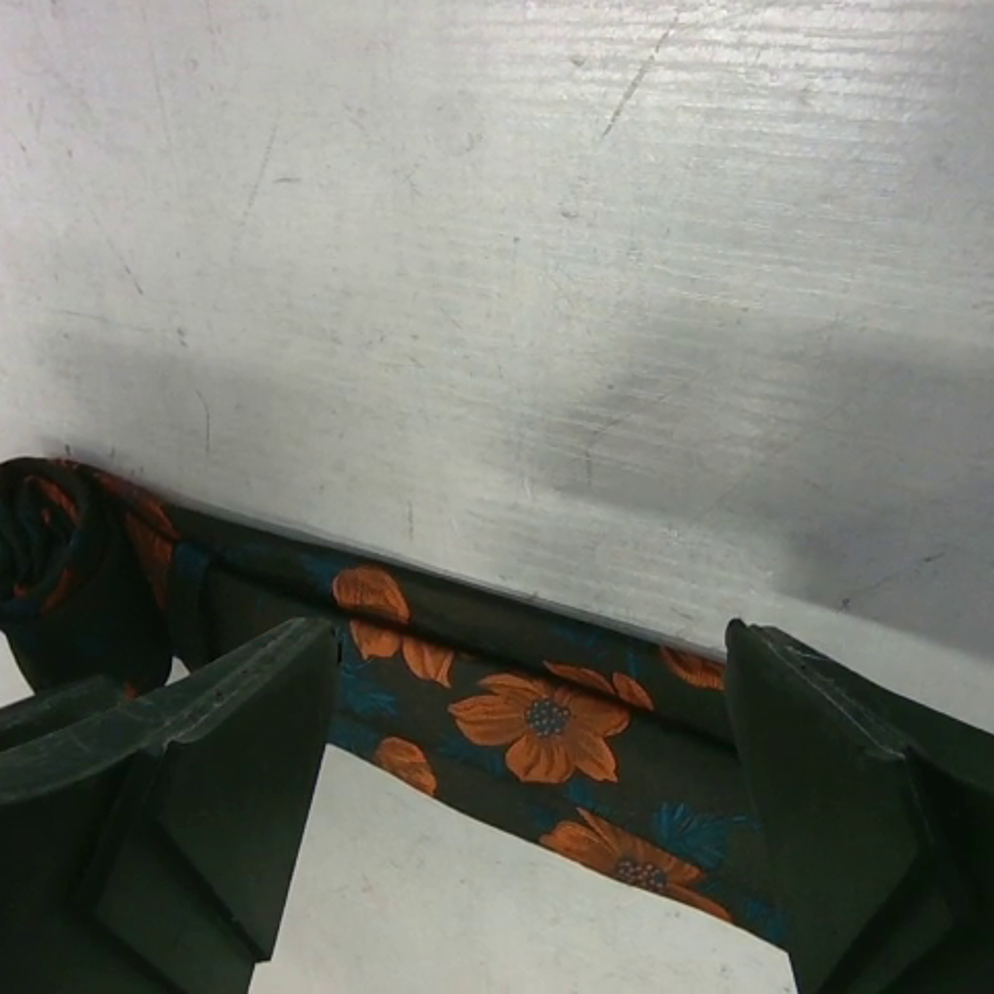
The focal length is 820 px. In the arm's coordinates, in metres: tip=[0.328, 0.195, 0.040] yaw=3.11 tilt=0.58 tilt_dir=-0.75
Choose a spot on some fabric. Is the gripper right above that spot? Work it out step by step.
Fabric: pixel (570, 734)
Where the gripper would land: (589, 513)
Gap right in the picture ≈ 0.003 m
Gap up in the picture ≈ -0.054 m
Picture right, in the arm's axes = (cos(yaw), sin(yaw)) = (cos(3.11), sin(3.11)) = (-1.000, 0.032)
Picture up, in the arm's axes = (-sin(yaw), cos(yaw)) = (-0.032, -1.000)
Move = gap right × picture right + gap up × picture up = 0.003 × (-1.000, 0.032) + (-0.054) × (-0.032, -1.000) = (-0.001, 0.054) m
Target = tip + move = (0.328, 0.195) + (-0.001, 0.054) = (0.327, 0.249) m
Length of the move = √((-0.001)² + 0.054²) = 0.054 m
Lined up (within 0.02 m)? 0.054 ≥ 0.02, so no
